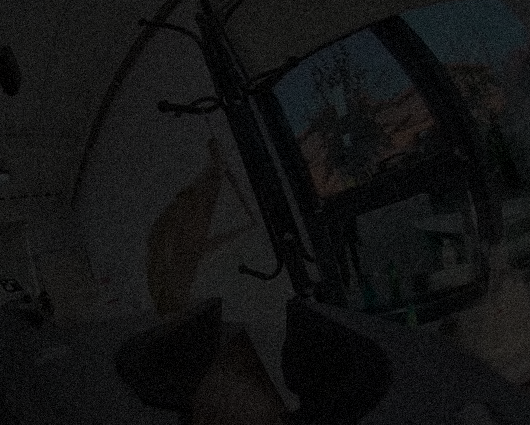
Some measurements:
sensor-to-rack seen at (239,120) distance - 27.7 centimetres
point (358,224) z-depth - 81.5 centimetres
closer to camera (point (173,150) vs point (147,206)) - point (173,150)
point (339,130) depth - 70.2 centimetres
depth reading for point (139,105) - 92.9 centimetres
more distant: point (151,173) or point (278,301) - point (151,173)
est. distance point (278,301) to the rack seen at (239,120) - 57.3 centimetres
